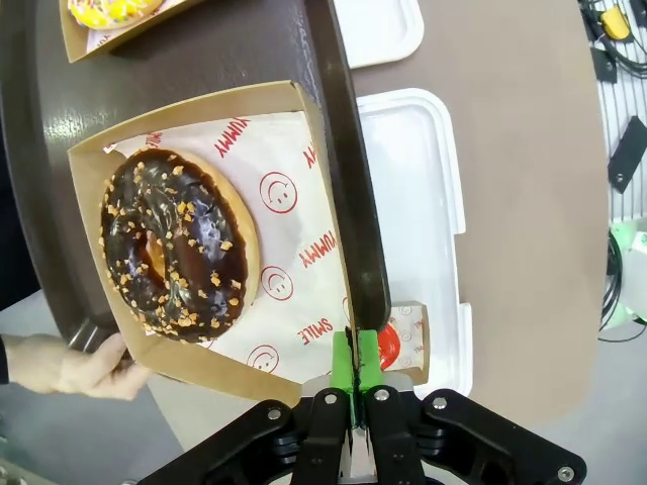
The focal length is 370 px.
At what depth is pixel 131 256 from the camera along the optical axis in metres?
0.15

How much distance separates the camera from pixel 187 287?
0.481 feet

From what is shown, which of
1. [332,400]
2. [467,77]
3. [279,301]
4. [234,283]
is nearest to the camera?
[332,400]

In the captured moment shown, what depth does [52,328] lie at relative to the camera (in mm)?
1720

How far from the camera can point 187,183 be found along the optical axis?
0.14m

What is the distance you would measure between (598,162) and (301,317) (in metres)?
0.48

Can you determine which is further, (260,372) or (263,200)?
(260,372)

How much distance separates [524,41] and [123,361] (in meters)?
0.56

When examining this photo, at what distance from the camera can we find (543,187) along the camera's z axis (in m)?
0.42

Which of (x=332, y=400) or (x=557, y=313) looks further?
(x=557, y=313)

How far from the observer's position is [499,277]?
1.528 feet

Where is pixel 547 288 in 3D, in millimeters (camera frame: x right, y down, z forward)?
(329, 60, 464)

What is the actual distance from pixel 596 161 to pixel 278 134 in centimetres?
47.6

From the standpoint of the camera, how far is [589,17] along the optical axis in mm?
428

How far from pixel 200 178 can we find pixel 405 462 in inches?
4.91

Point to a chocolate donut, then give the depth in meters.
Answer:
(177, 246), 0.141 meters

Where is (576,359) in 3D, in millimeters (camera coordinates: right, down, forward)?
(432, 190, 497)

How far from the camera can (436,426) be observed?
0.293 ft
